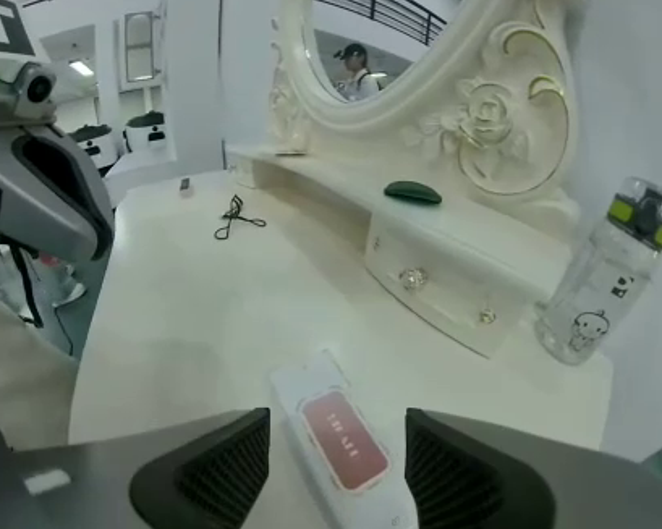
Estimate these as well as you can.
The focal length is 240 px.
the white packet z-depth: 4.5 inches
